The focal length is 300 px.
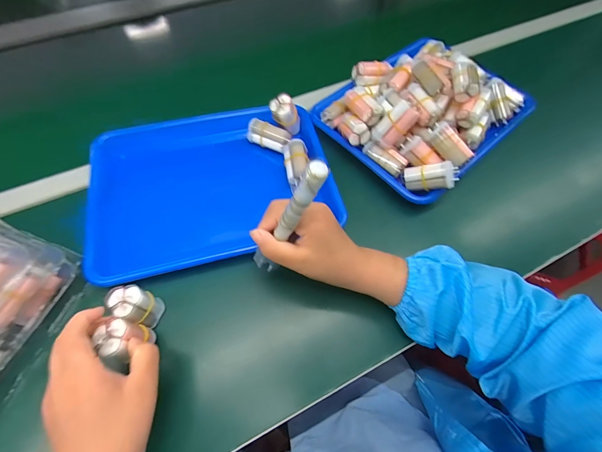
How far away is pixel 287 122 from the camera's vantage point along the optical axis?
1.538ft

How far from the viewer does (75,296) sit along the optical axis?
14.63 inches

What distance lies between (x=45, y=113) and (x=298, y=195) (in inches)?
72.88

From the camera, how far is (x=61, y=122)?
1.459 m

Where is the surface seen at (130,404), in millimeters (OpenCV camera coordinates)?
(-139, 146, 247)

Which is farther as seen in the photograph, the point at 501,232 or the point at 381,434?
the point at 501,232

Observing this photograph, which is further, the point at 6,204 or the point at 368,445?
the point at 6,204

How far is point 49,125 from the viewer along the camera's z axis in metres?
1.420

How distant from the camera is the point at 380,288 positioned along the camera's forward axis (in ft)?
1.075

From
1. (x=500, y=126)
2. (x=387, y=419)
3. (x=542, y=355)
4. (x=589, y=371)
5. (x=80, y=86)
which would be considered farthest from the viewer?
(x=80, y=86)

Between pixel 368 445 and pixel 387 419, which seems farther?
pixel 387 419

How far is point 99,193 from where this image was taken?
1.400 ft

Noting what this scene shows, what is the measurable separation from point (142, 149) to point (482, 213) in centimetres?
138.3

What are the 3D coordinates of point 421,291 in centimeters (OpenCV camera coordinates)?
(12.6, 6.8, 31.4)

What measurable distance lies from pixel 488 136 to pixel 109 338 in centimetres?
59.3

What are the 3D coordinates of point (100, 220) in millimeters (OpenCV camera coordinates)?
(-274, -8, 413)

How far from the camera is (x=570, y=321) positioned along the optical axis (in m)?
0.291

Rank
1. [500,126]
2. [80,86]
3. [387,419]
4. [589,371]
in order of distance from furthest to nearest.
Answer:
[80,86]
[500,126]
[387,419]
[589,371]

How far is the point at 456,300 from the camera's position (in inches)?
12.51

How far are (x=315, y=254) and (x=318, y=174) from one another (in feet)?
0.317

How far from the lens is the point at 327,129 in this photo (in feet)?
1.595

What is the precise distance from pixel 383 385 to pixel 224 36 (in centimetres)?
242.1

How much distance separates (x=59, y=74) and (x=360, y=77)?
1694mm
